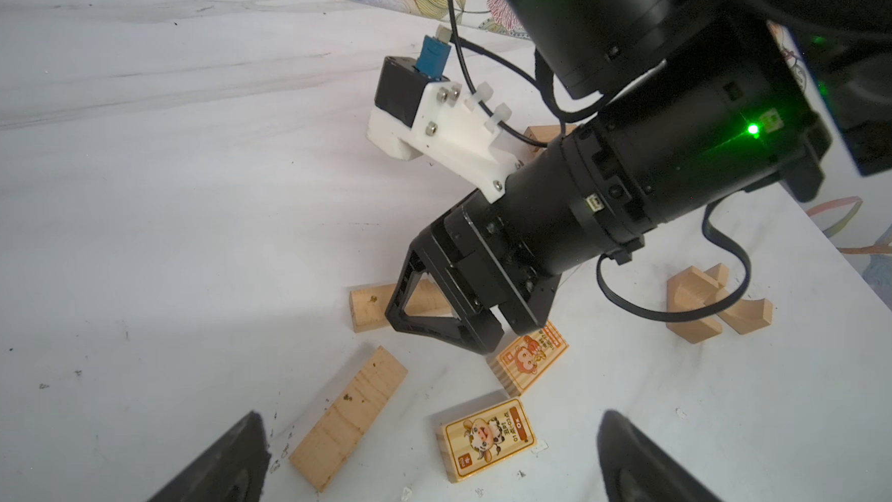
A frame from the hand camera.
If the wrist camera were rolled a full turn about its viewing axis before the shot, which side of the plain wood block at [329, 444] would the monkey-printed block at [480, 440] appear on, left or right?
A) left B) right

B) right

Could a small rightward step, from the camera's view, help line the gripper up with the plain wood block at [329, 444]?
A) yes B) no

B) no

